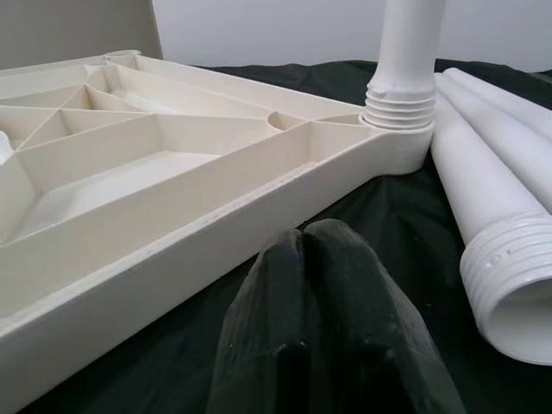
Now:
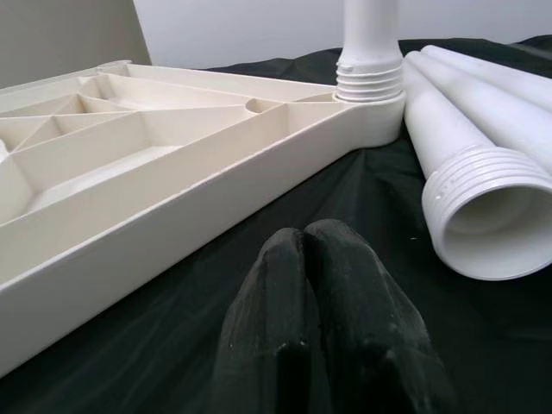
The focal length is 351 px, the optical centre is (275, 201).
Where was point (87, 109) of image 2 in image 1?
[95, 104]
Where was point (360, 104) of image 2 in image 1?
[388, 131]
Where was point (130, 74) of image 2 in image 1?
[140, 67]
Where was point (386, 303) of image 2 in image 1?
on the gripper
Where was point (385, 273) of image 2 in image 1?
on the gripper
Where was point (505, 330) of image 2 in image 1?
out of view
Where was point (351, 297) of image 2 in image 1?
on the gripper
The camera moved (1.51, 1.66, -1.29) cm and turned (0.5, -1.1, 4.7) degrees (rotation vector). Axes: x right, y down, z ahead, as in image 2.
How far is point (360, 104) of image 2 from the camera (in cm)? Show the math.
In image 1: (388, 131)
Lens distortion: small
Corrected for the turn = (388, 131) rotated by (-0.5, 1.1, -4.7) degrees = (389, 124)
Disparity in x = 389 − 360 = 29 px
Pixels from centre = 389 − 275 = 114 px
Depth = (focal length × move right − pixels from centre × move ahead) / disparity = (351 × 1.51 − 114 × (-1.29)) / 29 = (530.01 − (-147.06)) / 29 = 677.07 / 29 = 23.3 cm
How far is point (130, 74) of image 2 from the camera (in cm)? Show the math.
In image 1: (140, 67)
Lens distortion: small
Corrected for the turn = (140, 67) rotated by (-0.5, 1.1, -4.7) degrees = (138, 83)
Disparity in y = 83 − 74 = 9 px, too small to triangulate
Depth by eye ≈ 46.6 cm
